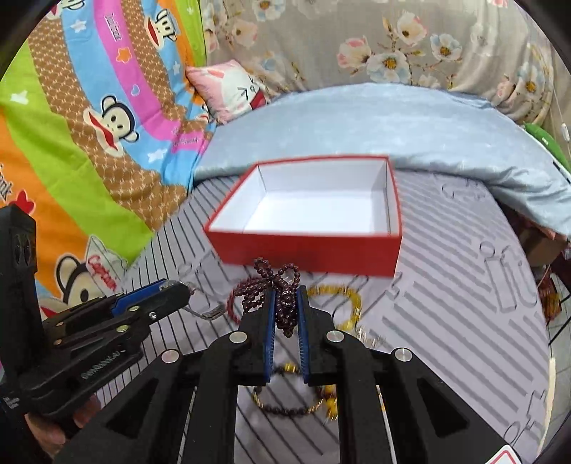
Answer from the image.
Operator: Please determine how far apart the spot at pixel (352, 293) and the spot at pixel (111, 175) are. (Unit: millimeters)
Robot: Somewhere around 546 millimeters.
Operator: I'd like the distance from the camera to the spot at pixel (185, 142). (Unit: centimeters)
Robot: The spot at pixel (185, 142) sits about 61 centimeters away.
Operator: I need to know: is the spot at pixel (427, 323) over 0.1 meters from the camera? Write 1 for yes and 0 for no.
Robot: 1
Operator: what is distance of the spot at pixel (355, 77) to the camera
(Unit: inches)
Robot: About 34 inches.
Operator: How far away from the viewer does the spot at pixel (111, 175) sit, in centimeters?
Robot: Estimated at 38 centimeters.
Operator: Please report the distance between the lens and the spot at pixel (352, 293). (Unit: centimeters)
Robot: Around 23 centimeters.
